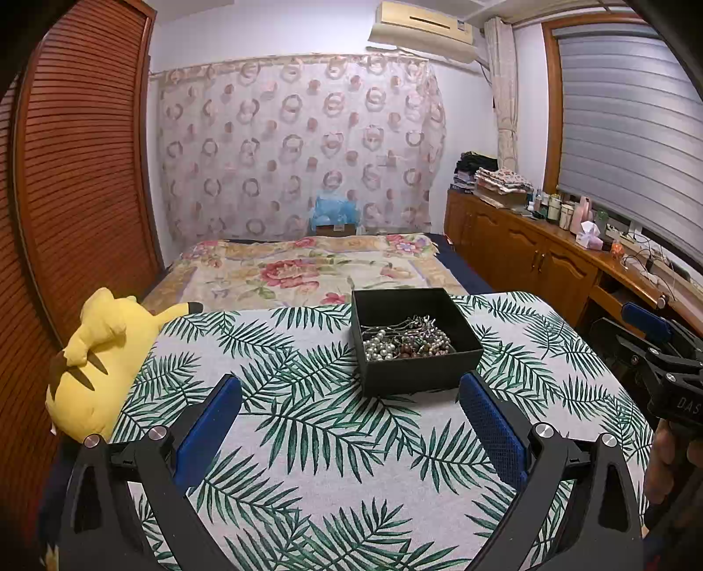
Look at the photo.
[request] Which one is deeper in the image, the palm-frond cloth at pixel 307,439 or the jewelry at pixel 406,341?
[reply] The jewelry.
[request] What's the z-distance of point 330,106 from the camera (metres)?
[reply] Looks like 1.64 m.
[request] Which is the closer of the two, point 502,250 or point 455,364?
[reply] Point 455,364 is in front.
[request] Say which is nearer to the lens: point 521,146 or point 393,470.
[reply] Point 393,470, it seems.
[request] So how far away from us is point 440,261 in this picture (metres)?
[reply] 1.31 m, roughly.
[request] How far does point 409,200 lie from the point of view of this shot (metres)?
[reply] Maybe 2.09 m.
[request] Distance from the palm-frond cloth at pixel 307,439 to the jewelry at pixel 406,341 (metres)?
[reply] Straight line: 0.16 m.
